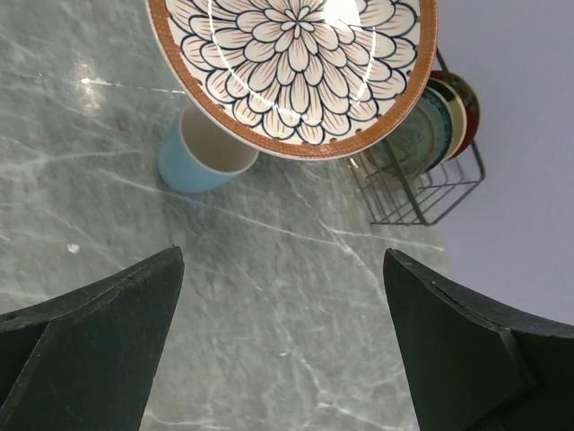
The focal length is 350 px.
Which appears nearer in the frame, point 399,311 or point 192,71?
point 399,311

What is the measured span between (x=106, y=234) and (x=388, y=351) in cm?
43.6

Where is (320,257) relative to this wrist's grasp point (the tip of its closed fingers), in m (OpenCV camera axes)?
(0.044, 0.044, 0.357)

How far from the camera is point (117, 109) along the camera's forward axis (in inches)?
14.88

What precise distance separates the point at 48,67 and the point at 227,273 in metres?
0.28

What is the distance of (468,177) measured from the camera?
660 millimetres

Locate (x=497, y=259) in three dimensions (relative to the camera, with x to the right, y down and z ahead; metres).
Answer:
(0.369, 0.083, 0.635)

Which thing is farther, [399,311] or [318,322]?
[318,322]

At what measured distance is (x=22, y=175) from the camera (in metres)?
0.32

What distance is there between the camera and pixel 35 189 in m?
0.32

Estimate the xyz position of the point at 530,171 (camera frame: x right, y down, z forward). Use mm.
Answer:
(393, -70, 580)

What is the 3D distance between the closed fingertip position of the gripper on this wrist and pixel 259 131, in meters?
0.11

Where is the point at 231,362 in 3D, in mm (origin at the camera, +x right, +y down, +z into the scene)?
(-70, 167, 395)

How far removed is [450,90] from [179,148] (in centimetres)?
44.2

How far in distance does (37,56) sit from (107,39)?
2.93 inches

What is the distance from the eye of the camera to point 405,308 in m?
0.12

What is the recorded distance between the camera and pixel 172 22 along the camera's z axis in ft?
0.70

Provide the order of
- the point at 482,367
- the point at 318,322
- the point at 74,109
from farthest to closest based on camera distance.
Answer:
the point at 318,322 > the point at 74,109 > the point at 482,367

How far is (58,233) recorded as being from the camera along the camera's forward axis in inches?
12.69

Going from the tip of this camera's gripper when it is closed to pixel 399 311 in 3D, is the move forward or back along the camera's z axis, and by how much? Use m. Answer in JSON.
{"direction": "back", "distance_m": 0.021}

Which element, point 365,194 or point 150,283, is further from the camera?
point 365,194

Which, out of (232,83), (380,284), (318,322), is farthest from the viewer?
(380,284)

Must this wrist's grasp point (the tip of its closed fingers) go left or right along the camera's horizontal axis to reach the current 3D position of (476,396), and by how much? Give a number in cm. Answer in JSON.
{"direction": "right", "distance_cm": 4.4}

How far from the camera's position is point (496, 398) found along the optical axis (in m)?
0.07

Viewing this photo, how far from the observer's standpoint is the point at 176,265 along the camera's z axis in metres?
0.14

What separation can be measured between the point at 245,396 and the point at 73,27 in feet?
1.45

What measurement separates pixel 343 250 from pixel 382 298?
0.355 feet
